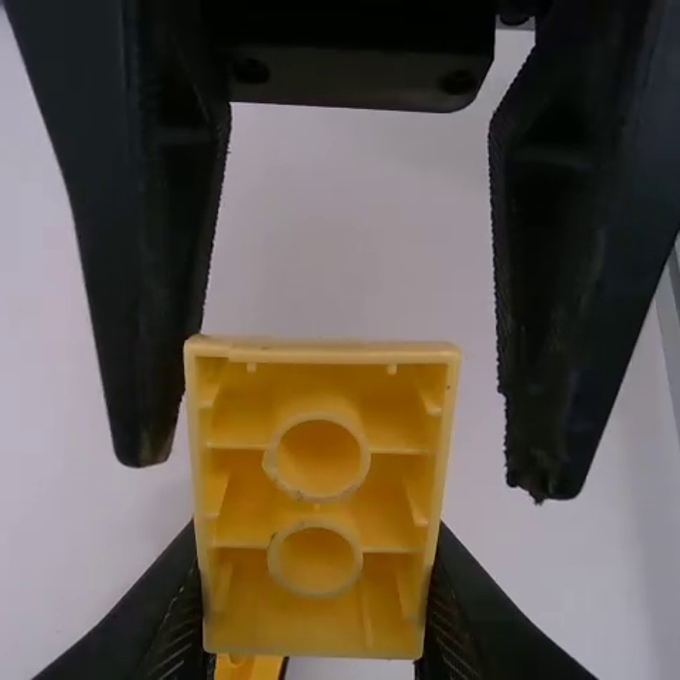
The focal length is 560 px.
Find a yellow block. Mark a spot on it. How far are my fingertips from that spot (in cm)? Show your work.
Where the fingertips would meet: at (306, 546), depth ~ 9.5 cm
Yellow block: at (322, 438), depth ~ 7.4 cm
Forward = object depth - fingertip depth = 7.4 - 9.5 = -2.1 cm
Right of the fingertips ~ 0.2 cm
Down from the fingertips ~ -2.2 cm
Distance = sqrt(forward**2 + right**2 + down**2) = sqrt((-2.1)**2 + 0.2**2 + (-2.2)**2) = 3.0 cm
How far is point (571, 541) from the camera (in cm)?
28.7
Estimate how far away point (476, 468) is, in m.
0.30
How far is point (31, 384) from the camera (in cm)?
30.1
